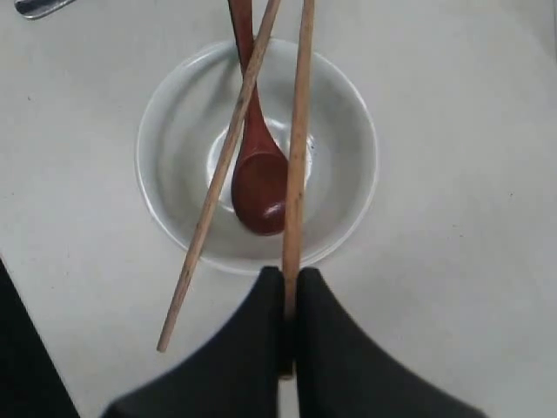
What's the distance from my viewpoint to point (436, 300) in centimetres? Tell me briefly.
Point (436, 300) is at a depth of 27.8 centimeters.

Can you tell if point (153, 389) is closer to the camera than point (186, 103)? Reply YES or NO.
YES

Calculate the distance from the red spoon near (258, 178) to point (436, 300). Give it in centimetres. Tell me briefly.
The red spoon near (258, 178) and point (436, 300) are 14.0 centimeters apart.

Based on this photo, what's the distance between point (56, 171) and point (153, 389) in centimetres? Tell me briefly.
In the real scene, point (56, 171) and point (153, 389) are separated by 25.2 centimeters, point to point.

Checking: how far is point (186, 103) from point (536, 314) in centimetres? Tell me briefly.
Point (536, 314) lies at a distance from point (186, 103) of about 25.8 centimeters.

